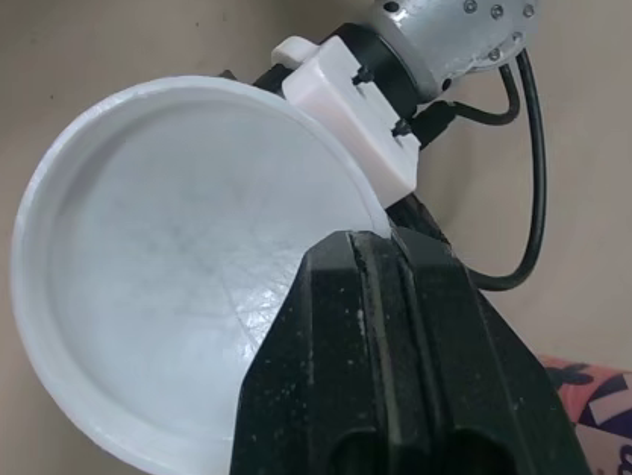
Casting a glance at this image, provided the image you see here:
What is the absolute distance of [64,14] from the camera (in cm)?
23.3

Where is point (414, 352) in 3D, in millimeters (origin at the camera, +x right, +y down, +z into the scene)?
(11, 12, 66)

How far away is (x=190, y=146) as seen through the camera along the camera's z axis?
103mm

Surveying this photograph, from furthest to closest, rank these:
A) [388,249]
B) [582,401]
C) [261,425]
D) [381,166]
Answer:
[582,401] > [381,166] > [388,249] > [261,425]

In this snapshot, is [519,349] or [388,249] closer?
[519,349]

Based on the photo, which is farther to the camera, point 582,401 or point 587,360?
point 587,360

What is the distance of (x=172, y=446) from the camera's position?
0.326 feet

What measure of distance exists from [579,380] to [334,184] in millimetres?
200

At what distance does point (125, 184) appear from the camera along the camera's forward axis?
0.103 m

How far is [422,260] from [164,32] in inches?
8.24

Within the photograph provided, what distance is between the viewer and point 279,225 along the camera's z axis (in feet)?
0.354

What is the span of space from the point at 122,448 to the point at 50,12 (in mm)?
198

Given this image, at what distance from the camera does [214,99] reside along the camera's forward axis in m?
0.100

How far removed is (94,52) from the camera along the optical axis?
23.8 cm

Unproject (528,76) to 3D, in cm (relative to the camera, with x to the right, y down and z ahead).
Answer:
(9.6, -7.2, 26.0)

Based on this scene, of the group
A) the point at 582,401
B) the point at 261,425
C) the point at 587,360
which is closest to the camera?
the point at 261,425

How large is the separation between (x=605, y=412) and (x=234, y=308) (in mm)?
186

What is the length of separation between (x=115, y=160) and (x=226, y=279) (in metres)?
0.029

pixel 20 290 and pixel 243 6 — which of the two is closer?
pixel 20 290

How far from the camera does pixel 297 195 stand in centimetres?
10.7

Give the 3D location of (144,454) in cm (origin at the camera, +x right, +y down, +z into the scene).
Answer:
(-2.7, 3.4, 9.7)

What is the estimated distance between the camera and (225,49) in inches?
10.31
